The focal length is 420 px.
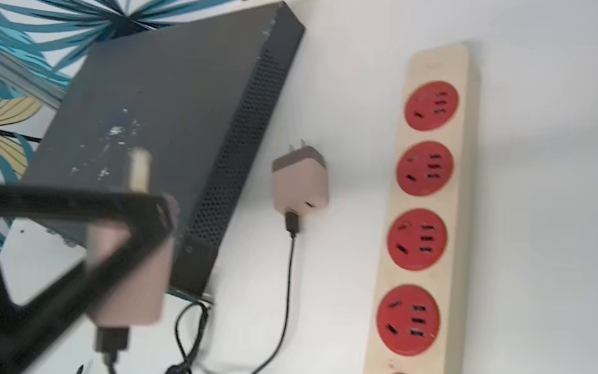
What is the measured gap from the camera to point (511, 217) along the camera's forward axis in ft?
0.876

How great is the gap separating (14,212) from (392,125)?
280 mm

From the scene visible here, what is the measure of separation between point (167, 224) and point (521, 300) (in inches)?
7.94

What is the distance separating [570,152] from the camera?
0.263 meters

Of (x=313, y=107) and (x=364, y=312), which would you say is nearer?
(x=364, y=312)

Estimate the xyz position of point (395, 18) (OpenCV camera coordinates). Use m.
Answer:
(0.088, -0.146, 0.392)

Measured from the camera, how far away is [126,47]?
0.609 metres

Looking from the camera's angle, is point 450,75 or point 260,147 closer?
point 450,75

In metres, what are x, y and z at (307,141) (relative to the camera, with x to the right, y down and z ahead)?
(0.007, -0.040, 0.390)

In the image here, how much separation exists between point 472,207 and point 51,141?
0.610m

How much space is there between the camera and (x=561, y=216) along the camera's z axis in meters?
0.252

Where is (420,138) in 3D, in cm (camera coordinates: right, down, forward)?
(8.1, -3.1, 29.1)

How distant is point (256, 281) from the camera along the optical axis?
357 millimetres

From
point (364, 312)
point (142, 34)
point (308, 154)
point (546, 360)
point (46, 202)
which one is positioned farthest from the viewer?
point (142, 34)

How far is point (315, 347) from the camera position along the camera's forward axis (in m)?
0.303

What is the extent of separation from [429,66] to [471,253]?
4.99 inches

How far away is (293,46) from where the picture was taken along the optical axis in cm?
44.3

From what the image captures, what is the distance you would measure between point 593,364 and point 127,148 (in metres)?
0.458

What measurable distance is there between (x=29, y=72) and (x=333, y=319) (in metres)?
0.799

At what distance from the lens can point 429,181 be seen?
272 mm

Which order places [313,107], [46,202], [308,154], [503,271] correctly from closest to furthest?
[46,202], [503,271], [308,154], [313,107]

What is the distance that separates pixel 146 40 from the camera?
0.576 m

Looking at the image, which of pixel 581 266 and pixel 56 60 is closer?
pixel 581 266
